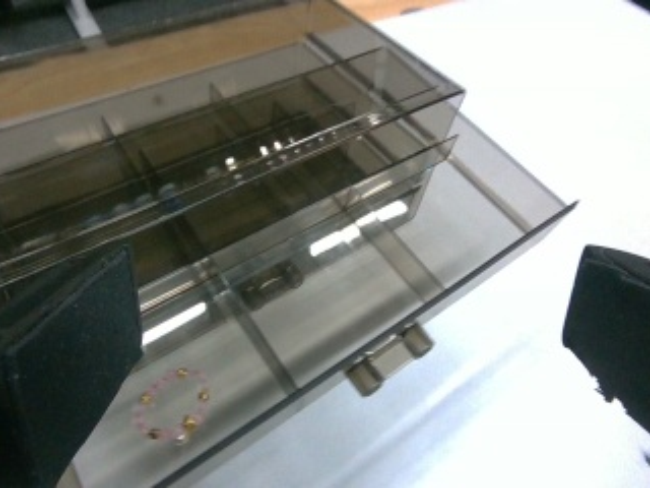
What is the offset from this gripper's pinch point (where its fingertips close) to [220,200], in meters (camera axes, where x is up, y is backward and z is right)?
(0.026, -0.074, -0.051)

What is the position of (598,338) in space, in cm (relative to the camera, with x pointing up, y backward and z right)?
(-1.7, -8.1, 5.0)

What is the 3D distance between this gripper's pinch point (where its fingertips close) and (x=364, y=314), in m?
0.15

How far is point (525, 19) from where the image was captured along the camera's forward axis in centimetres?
49.9

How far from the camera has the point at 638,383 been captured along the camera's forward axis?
0.241 feet

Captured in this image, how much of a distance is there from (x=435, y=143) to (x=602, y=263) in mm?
176

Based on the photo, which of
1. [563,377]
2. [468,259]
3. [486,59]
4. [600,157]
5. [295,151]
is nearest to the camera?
[295,151]

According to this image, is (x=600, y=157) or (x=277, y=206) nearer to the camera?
(x=277, y=206)

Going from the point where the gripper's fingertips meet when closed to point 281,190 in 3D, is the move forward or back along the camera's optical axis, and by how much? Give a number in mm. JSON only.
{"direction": "forward", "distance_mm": 86}

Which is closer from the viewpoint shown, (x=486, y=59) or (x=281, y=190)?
(x=281, y=190)

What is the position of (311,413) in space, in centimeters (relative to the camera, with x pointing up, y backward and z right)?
(-8.7, -22.7, -0.7)

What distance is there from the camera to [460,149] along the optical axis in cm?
23.6

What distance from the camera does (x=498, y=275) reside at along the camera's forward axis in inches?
11.46

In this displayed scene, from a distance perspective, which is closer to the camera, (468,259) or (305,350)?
(305,350)

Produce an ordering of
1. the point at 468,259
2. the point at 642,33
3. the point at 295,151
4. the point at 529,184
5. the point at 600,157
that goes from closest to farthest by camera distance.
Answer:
the point at 295,151 < the point at 529,184 < the point at 468,259 < the point at 600,157 < the point at 642,33

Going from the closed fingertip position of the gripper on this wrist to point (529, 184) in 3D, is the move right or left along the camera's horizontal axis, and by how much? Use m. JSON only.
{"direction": "right", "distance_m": 0.090}

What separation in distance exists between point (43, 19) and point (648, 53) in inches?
68.39

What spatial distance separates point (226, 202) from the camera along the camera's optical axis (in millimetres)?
190

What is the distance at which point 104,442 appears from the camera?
0.679 feet

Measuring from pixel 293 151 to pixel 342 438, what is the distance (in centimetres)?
14.3

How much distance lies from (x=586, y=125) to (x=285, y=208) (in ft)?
1.07

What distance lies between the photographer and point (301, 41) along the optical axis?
0.31m

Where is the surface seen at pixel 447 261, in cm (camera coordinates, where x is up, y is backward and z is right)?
(-1.1, -29.3, 8.1)

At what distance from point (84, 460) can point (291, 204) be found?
0.15m

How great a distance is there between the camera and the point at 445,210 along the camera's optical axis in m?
0.32

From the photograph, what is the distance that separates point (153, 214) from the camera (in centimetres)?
16.1

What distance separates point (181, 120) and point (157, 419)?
177 millimetres
